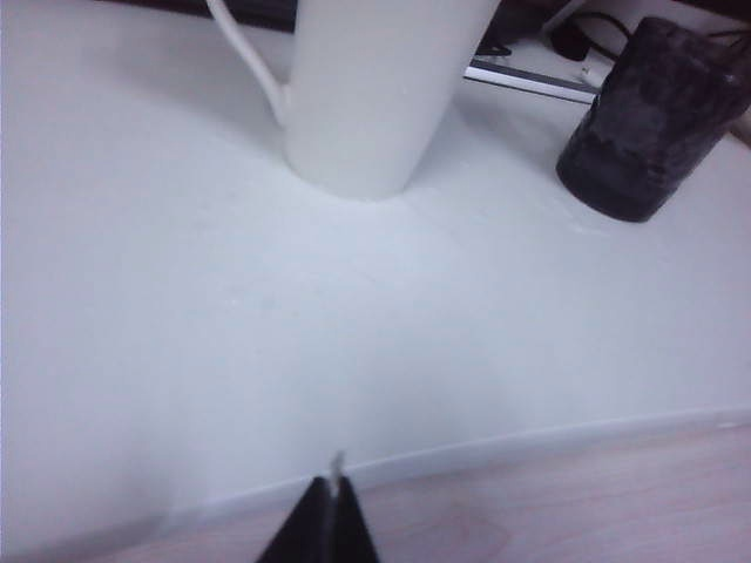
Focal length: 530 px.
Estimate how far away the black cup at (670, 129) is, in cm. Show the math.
Actual size ≈ 6.9 cm
Endpoints: (602, 88), (707, 152)
Size in pixels = √((707 - 602)² + (152 - 88)²) = 123 px
Depth = focal length · actual size / size in pixels = 530 · 6.9 / 123 = 29.7 cm
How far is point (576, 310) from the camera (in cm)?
26.3
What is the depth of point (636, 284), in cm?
29.5
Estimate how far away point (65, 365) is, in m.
0.163
